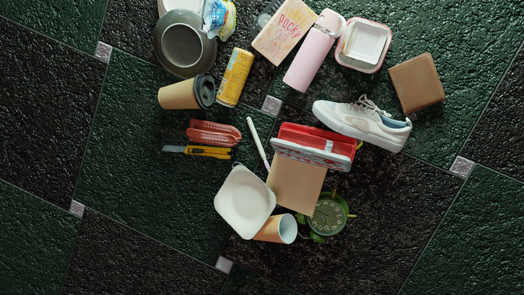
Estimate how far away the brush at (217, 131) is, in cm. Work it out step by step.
Edge pixels: (186, 129), (241, 138)
Physical span across the view ≈ 14.8 cm
Span in pixels = √((241 − 186)² + (138 − 129)²) = 56 px
Focal length ≈ 380 px
Distance = focal length × physical span ÷ span in pixels = 380 × 14.8 ÷ 56 = 100.4 cm
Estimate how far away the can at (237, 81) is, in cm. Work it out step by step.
Edge pixels: (245, 50), (223, 105)
Physical span across the view ≈ 15.3 cm
Span in pixels = √((245 − 223)² + (105 − 50)²) = 59 px
Distance = focal length × physical span ÷ span in pixels = 380 × 15.3 ÷ 59 = 98.5 cm
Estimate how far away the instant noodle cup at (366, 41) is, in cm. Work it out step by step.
Edge pixels: (371, 20), (355, 69)
Physical span across the view ≈ 11.8 cm
Span in pixels = √((371 − 355)² + (69 − 20)²) = 52 px
Distance = focal length × physical span ÷ span in pixels = 380 × 11.8 ÷ 52 = 86.2 cm
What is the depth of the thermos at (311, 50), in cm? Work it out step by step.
Edge pixels: (338, 13), (290, 86)
Physical span across the view ≈ 21.0 cm
Span in pixels = √((338 − 290)² + (86 − 13)²) = 87 px
Distance = focal length × physical span ÷ span in pixels = 380 × 21.0 ÷ 87 = 91.7 cm
